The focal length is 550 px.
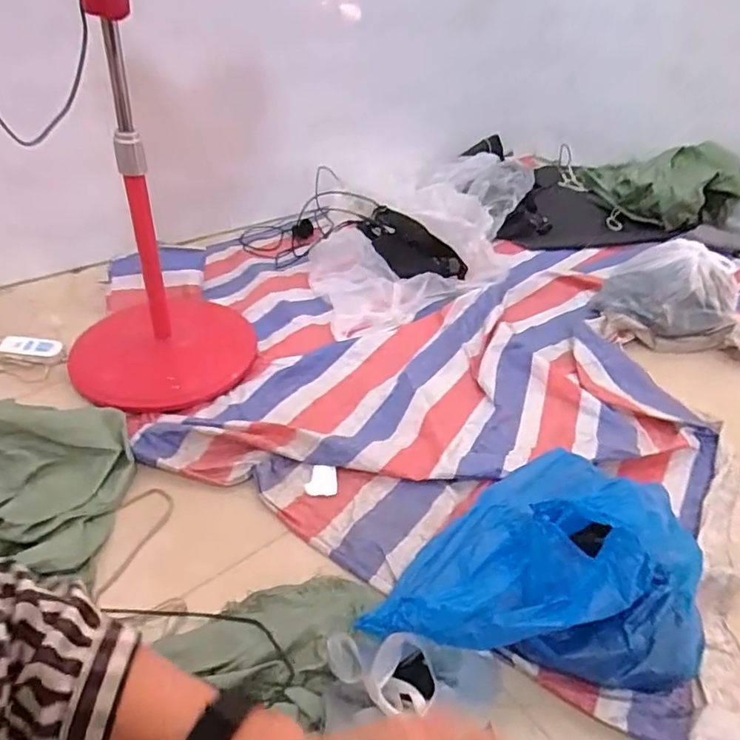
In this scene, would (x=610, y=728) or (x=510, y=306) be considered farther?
(x=510, y=306)

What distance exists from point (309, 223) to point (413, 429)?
3.117 ft

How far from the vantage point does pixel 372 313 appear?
1374 mm

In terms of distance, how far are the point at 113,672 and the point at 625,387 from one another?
1.174 meters

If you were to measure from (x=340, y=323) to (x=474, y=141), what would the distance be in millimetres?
1503

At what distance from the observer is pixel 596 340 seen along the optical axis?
135.4 cm

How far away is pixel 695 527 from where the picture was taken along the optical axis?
97.4 centimetres

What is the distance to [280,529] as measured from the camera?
905 mm

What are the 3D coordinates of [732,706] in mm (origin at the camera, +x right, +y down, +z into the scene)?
(482, 447, 724)

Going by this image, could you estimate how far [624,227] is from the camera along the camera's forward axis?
74.65 inches

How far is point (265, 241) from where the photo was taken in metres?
1.780

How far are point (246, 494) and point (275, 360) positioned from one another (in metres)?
0.363

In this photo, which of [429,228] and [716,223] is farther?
[716,223]

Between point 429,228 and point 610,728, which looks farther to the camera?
point 429,228

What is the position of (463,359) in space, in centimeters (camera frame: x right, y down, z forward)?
(21.9, -2.5, 127.8)

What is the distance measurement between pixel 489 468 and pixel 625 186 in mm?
1433

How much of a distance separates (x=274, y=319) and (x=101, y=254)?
0.560 m

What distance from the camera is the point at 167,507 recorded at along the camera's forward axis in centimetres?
93.8

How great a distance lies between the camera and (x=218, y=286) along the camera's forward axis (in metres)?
1.535

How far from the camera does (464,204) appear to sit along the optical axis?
65.29 inches

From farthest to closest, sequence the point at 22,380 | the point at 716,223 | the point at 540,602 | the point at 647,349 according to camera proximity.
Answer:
the point at 716,223 > the point at 647,349 > the point at 22,380 > the point at 540,602

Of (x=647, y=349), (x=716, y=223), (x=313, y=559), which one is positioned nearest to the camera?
(x=313, y=559)

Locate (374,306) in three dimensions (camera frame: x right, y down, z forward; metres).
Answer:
(0.010, -0.161, 1.384)
